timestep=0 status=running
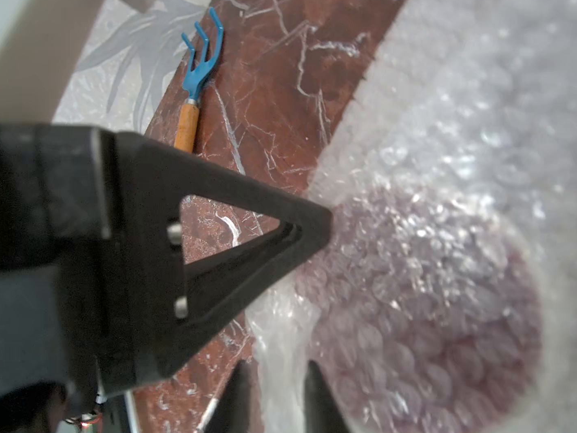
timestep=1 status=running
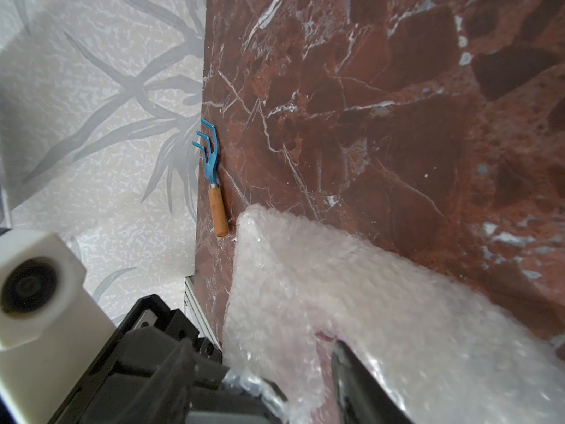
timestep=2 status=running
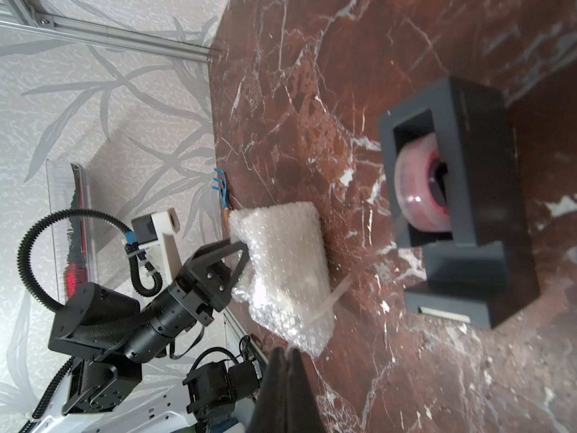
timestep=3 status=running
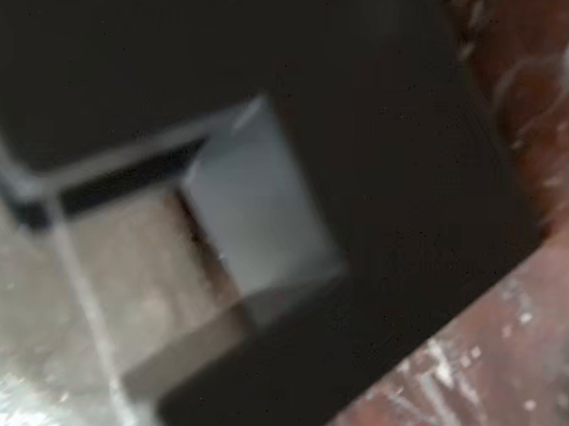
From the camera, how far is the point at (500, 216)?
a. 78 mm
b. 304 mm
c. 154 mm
a. 78 mm
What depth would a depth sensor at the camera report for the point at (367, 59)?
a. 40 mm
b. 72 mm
b. 72 mm
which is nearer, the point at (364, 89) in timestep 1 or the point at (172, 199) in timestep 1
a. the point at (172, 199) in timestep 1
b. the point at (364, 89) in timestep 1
b. the point at (364, 89) in timestep 1
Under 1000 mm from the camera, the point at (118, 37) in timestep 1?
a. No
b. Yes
b. Yes
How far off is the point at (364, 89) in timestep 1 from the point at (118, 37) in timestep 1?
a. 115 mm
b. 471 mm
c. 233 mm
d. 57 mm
b. 471 mm
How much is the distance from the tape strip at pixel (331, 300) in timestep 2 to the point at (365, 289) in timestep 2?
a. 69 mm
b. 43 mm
b. 43 mm
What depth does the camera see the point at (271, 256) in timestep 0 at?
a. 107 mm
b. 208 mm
a. 107 mm
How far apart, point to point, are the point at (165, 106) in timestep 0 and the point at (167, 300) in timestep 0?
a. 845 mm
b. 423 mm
b. 423 mm
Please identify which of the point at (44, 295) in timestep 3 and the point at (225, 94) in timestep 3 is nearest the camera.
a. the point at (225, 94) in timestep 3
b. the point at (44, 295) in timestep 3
a. the point at (225, 94) in timestep 3
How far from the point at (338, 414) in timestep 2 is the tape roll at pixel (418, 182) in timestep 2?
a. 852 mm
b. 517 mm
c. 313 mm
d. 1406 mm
c. 313 mm
